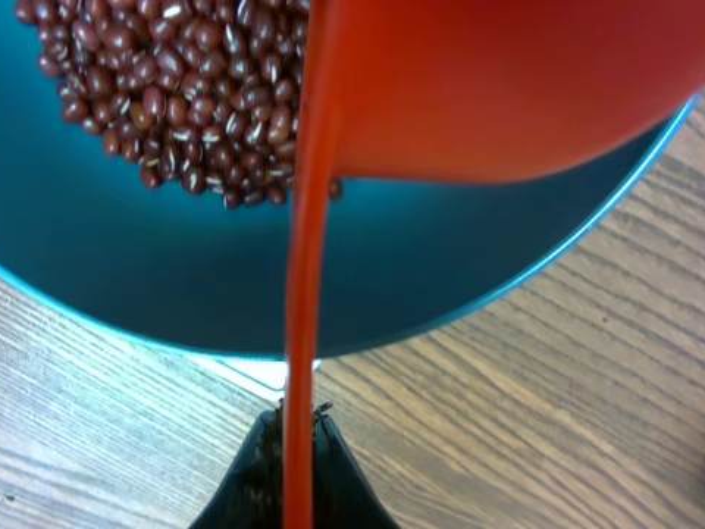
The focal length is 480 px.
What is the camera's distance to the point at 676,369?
22.4 centimetres

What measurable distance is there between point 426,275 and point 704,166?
0.502ft

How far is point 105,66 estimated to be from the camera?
0.120 metres

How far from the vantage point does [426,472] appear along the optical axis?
0.238 metres

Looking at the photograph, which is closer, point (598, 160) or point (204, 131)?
point (598, 160)

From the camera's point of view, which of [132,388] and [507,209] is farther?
[132,388]

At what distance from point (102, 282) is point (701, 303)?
0.760ft

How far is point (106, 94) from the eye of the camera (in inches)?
4.76

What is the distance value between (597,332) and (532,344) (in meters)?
0.027

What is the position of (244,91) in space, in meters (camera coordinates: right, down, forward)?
(-0.029, -0.047, 0.127)

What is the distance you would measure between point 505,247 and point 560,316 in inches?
5.13

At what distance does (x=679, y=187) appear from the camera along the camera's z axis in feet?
0.647

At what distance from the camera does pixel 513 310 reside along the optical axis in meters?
0.212

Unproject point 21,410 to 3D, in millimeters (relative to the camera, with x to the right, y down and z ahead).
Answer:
(-163, 72, 218)

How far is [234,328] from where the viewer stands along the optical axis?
102mm

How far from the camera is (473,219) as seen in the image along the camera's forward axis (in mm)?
113
